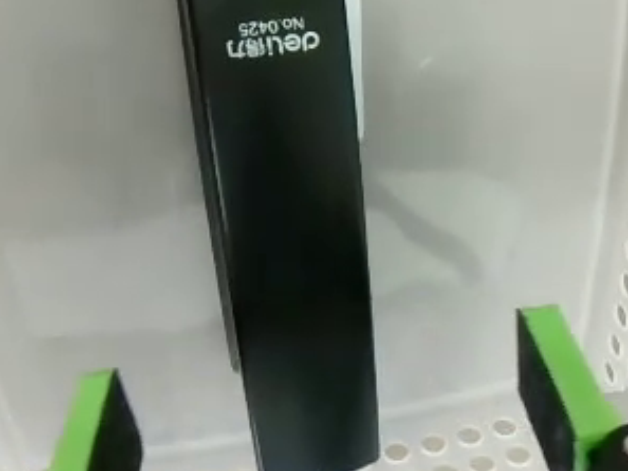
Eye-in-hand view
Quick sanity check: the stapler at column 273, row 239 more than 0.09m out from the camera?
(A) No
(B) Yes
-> B
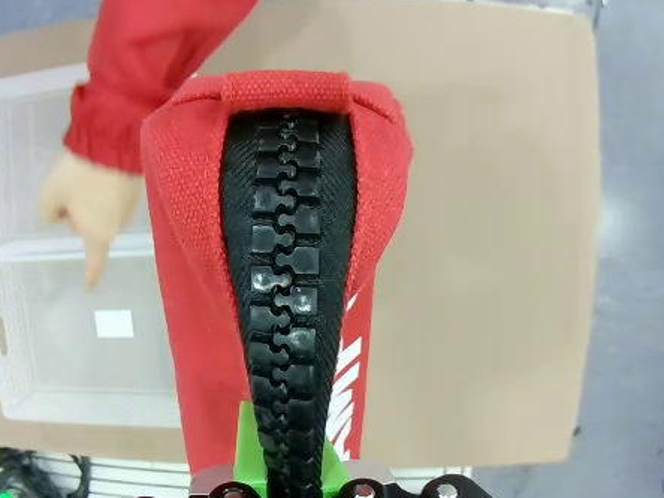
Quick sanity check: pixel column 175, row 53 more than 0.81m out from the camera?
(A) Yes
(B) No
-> B
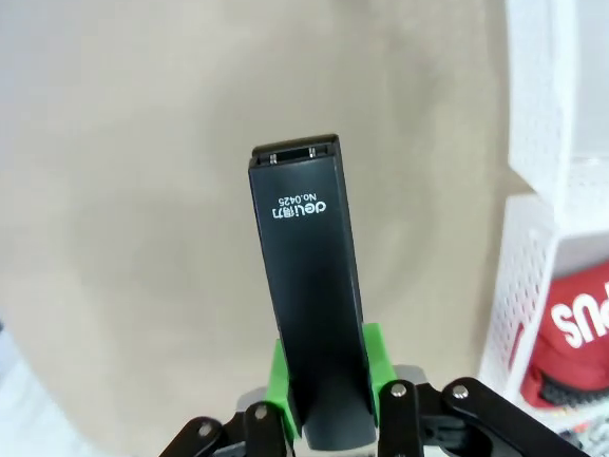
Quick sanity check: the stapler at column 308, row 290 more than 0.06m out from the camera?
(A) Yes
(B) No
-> A
